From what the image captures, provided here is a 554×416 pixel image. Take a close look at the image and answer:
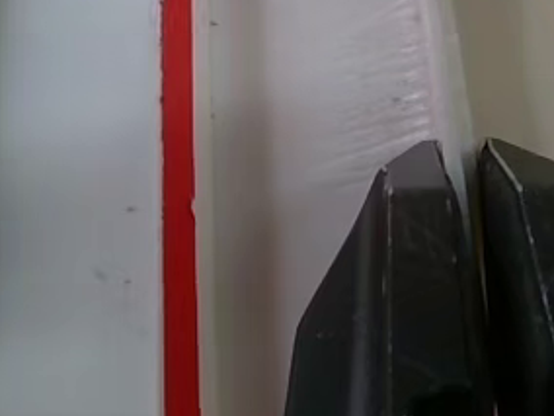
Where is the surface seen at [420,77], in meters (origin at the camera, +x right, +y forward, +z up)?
(0.021, 0.109, 0.019)

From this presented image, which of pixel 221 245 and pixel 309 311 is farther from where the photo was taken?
pixel 221 245

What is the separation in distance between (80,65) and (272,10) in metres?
0.03

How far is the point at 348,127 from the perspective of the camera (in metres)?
0.11

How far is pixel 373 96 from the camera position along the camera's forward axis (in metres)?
0.11

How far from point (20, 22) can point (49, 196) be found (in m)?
0.03

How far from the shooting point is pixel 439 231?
0.07m

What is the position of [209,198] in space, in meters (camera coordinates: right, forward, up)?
(-0.009, 0.111, 0.002)

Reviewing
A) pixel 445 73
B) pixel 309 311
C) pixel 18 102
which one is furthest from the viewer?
pixel 18 102

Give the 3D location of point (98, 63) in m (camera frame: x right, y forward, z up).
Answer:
(-0.026, 0.119, 0.022)

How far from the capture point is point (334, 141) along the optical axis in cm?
11.1

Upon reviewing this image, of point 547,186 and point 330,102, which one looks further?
point 330,102

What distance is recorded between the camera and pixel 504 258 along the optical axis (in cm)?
7.2

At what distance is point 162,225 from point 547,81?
0.06m

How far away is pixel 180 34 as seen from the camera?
0.12 m

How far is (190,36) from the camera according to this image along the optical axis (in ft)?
0.39

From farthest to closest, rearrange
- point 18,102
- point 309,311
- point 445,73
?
point 18,102 → point 445,73 → point 309,311

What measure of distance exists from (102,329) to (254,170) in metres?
0.03

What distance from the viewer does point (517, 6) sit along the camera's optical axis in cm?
10.5

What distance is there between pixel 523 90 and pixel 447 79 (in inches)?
0.48

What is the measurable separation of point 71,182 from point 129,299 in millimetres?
19

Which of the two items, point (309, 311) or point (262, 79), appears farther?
point (262, 79)

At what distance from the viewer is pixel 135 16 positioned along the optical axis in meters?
0.12
